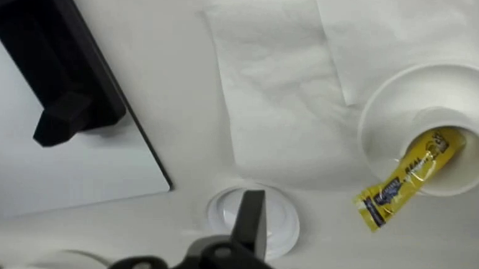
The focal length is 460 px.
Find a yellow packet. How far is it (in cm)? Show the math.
Position in the image: (401, 185)
Endpoints: (363, 218), (456, 127)
Apparent size = sqrt((456 - 363)^2 + (218 - 127)^2) = 130 px
Real size ≈ 9.4 cm
Depth = focal length * real size / apparent size = 460 * 9.4 / 130 = 33.3 cm
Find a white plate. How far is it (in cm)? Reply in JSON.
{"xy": [462, 85], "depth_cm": 33.9}
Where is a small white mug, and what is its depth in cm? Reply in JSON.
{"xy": [466, 172], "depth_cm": 33.3}
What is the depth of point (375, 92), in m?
0.352
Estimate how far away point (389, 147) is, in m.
0.378
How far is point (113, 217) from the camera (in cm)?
48.0
